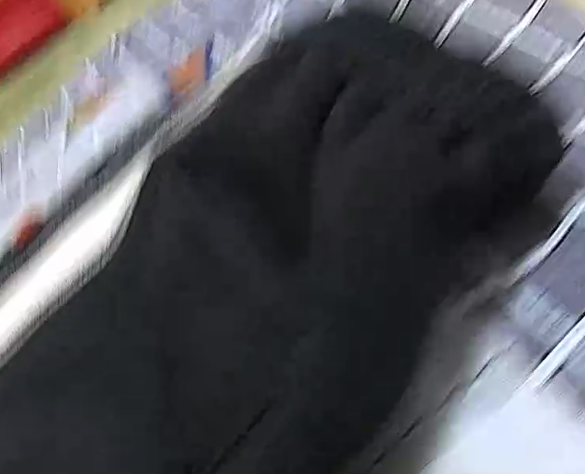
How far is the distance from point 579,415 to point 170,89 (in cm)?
34.5

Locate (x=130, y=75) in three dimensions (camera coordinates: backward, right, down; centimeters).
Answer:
(-41.8, -14.2, -15.5)

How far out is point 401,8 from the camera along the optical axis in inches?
11.31

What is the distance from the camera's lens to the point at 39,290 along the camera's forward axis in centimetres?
26.8

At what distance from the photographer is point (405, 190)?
13.5 centimetres

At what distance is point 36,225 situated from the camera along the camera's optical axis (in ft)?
1.063

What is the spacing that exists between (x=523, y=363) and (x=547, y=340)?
0.010 meters

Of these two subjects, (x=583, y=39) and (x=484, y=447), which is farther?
(x=583, y=39)

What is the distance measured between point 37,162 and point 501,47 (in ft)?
1.229

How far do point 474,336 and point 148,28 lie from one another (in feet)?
1.731

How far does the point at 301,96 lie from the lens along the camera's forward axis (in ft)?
0.586

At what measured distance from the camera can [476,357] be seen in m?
0.127

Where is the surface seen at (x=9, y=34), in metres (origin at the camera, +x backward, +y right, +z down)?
(-1.502, -1.003, -0.828)

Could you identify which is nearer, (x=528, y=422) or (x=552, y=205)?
(x=528, y=422)

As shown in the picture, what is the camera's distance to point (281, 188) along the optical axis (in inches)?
6.87

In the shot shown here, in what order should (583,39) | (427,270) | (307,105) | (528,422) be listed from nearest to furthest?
(528,422) → (427,270) → (307,105) → (583,39)

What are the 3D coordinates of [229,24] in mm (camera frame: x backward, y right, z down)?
(-362, -45, -172)

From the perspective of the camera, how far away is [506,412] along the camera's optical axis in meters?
0.112

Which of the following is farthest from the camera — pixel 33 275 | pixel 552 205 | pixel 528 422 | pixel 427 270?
pixel 33 275

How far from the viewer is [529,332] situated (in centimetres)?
12.5

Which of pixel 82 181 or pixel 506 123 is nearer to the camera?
pixel 506 123

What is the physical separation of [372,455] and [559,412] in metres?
0.052

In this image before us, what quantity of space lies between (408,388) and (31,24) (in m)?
1.861
